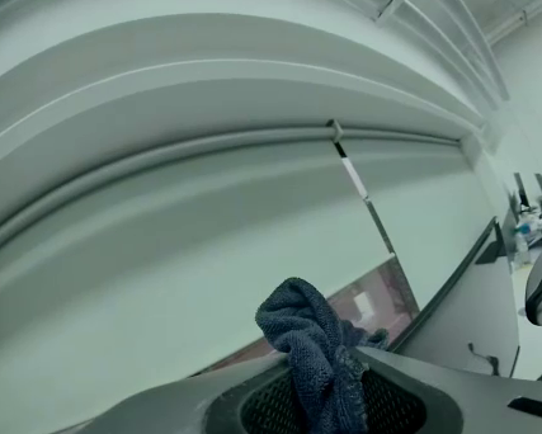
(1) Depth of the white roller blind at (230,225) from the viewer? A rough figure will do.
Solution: roughly 568 millimetres
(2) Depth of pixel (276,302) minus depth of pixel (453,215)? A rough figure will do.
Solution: roughly -767 millimetres
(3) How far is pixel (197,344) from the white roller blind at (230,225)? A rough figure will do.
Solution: roughly 330 millimetres
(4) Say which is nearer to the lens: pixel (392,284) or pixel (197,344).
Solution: pixel (197,344)
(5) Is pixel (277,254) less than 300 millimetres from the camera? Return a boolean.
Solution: false
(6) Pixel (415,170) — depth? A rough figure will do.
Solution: roughly 915 millimetres
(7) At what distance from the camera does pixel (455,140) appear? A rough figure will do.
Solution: roughly 1337 millimetres
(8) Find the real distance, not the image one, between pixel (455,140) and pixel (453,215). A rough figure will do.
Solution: roughly 1106 millimetres
